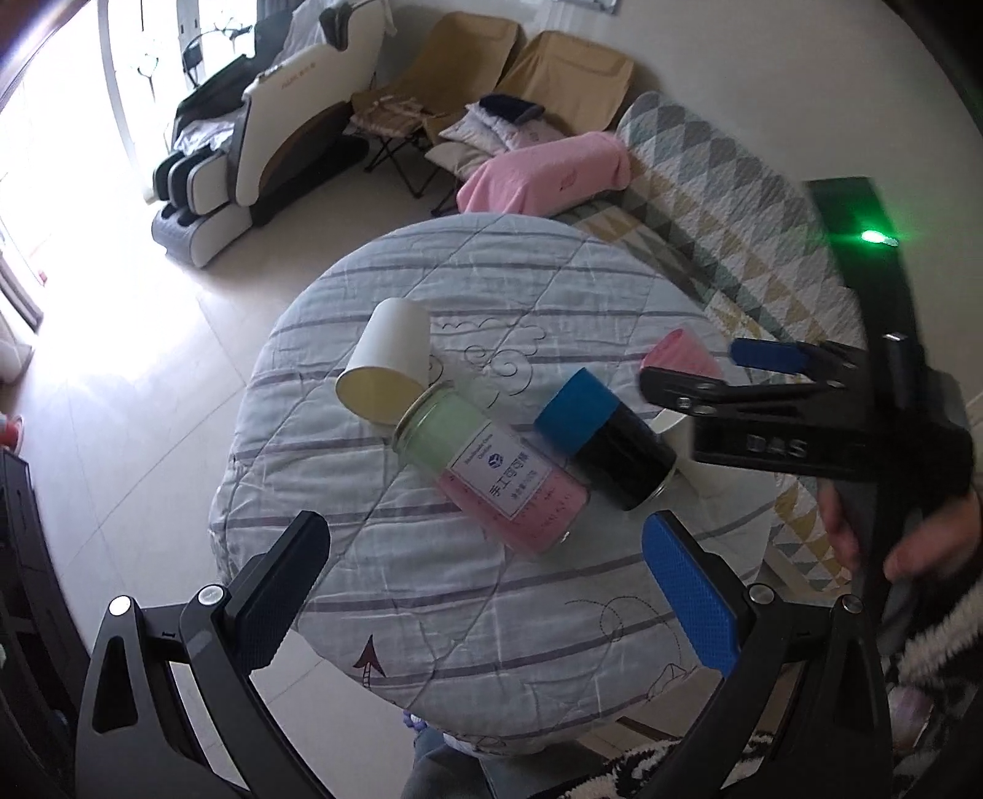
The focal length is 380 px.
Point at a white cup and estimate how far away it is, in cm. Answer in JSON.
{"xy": [387, 373], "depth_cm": 25.7}
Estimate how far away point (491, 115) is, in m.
1.089
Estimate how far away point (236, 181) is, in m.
1.063
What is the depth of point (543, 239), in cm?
44.7
